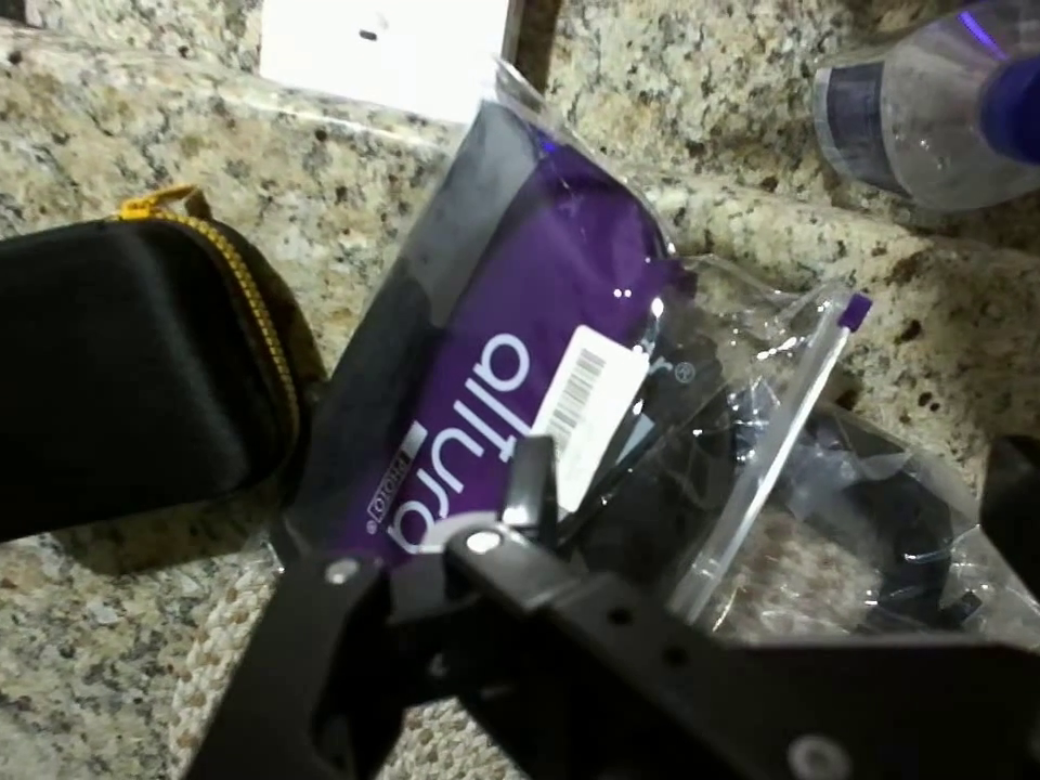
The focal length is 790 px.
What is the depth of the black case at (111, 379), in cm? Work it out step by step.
Real size ≈ 9.4 cm
Edges: (80, 223), (139, 512)
Size in pixels = √((139 − 80)² + (512 − 223)²) = 295 px
Distance = focal length × real size ÷ size in pixels = 790 × 9.4 ÷ 295 = 25.2 cm
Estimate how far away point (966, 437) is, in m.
0.313
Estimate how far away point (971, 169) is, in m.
0.258
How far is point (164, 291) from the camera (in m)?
0.243
